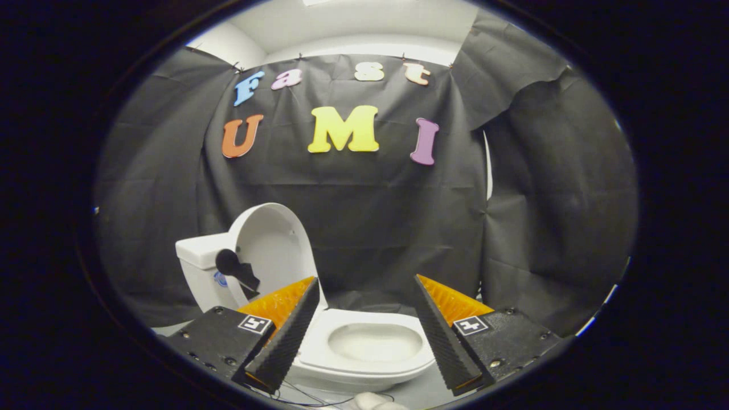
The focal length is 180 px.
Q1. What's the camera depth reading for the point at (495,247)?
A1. 32.0in

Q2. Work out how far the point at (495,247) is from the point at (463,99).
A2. 40.4in

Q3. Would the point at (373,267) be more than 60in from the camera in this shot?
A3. nope

